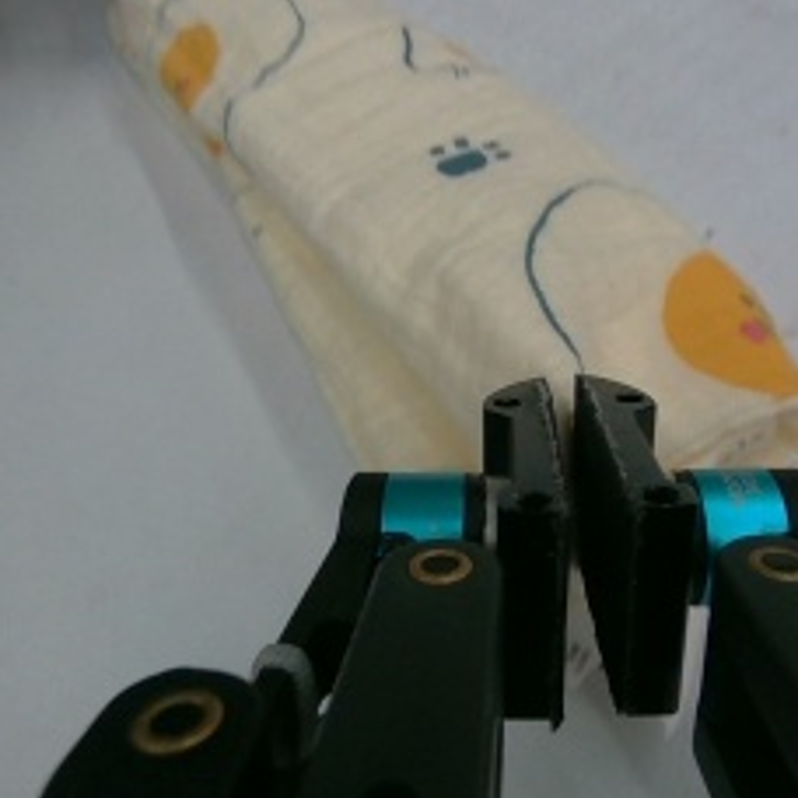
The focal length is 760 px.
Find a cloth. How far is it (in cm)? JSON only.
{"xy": [481, 264], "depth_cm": 14.8}
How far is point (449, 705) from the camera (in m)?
0.053
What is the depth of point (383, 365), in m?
0.166
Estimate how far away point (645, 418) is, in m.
0.097
